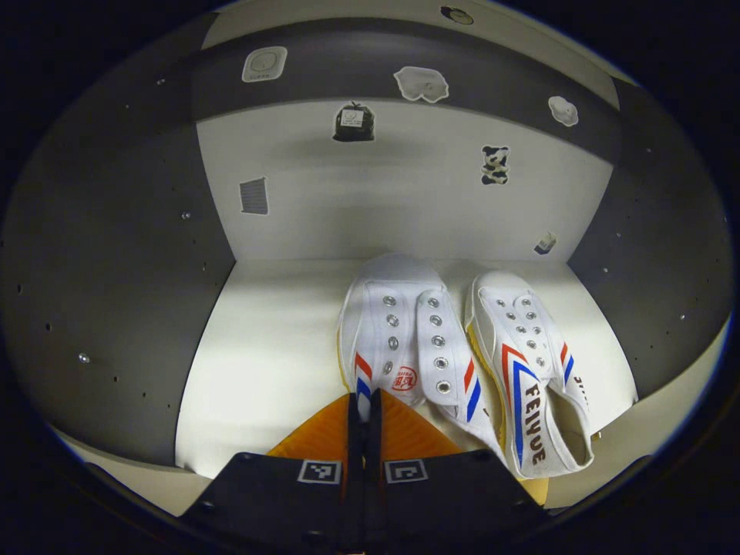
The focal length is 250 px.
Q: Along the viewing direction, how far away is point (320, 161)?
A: Approx. 19.9 cm.
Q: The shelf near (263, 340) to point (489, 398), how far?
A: Approx. 20.4 cm.
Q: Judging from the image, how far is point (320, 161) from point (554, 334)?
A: Approx. 27.0 cm.
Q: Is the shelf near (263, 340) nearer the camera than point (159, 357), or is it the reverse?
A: Point (159, 357).
